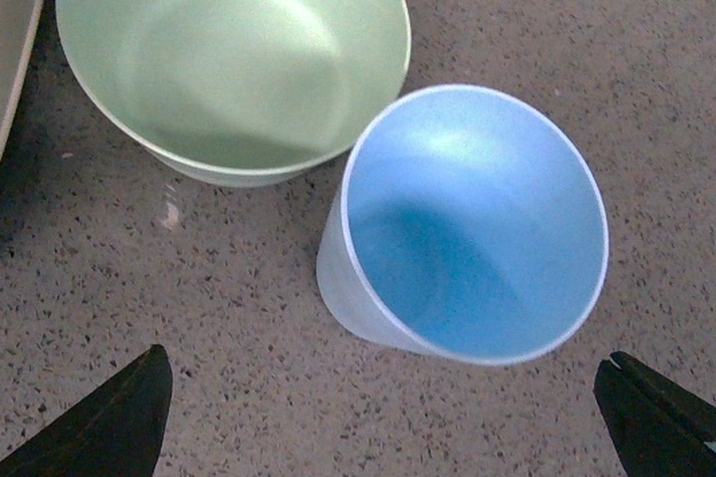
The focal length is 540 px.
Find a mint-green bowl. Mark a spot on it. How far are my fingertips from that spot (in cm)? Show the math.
Where the fingertips would meet: at (378, 368), depth ≈ 10.2 cm
Mint-green bowl: at (244, 50), depth ≈ 22.4 cm
Forward = object depth − fingertip depth = 22.4 − 10.2 = 12.2 cm
Right of the fingertips ≈ -4.5 cm
Down from the fingertips ≈ -10.7 cm
Straight-line distance = √(forward² + right² + down²) = √(12.2² + (-4.5)² + (-10.7)²) = 16.8 cm
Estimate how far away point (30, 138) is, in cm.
19.7
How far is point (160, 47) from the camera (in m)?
0.212
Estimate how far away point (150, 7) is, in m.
0.208
